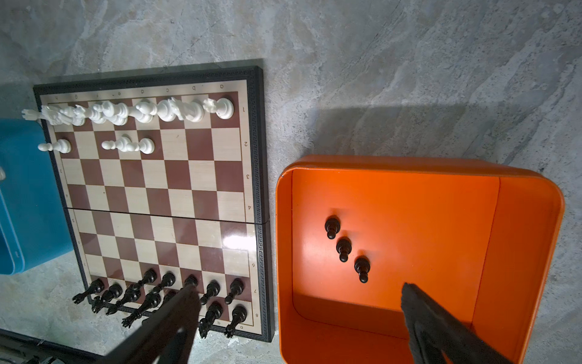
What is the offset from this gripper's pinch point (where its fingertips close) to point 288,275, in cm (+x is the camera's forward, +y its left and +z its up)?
(12.1, 1.0, -4.4)

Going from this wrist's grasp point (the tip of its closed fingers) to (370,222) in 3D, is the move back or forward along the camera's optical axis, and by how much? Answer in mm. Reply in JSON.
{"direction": "forward", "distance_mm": 110}

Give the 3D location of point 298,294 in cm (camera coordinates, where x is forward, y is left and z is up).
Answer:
(23.9, 0.1, -12.6)

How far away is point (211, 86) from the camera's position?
0.20 m

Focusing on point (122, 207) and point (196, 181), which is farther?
point (122, 207)

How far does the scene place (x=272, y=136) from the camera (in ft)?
0.69

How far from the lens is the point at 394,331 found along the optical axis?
22.3cm

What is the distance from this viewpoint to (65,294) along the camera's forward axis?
0.34 metres

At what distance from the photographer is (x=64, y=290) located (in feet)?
1.11

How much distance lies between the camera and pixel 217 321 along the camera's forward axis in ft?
0.84

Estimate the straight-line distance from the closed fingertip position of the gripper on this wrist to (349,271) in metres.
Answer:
0.14

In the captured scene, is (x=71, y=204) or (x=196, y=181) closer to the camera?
(x=196, y=181)

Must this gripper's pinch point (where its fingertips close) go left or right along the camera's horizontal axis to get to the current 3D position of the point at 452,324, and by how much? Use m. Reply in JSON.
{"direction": "right", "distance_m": 0.055}

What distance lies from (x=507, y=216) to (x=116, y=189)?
40.0cm

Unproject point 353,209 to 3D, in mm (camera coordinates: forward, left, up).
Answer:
(205, -55, -28)

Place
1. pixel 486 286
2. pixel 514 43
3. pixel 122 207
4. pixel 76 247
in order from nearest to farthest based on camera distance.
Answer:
pixel 514 43 < pixel 486 286 < pixel 122 207 < pixel 76 247

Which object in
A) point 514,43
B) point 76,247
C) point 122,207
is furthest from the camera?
point 76,247

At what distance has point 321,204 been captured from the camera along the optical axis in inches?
8.31

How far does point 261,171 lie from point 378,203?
11.9 centimetres

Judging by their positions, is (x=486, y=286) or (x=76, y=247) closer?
(x=486, y=286)

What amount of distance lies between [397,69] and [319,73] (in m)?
0.07

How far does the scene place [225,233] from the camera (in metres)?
0.23

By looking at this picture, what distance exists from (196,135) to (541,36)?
0.30 meters

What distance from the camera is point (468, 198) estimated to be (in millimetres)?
182

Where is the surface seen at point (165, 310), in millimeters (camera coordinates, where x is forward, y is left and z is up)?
(74, 48, -44)

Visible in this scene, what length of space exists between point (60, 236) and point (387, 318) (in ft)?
1.45

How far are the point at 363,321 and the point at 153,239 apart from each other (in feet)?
0.87
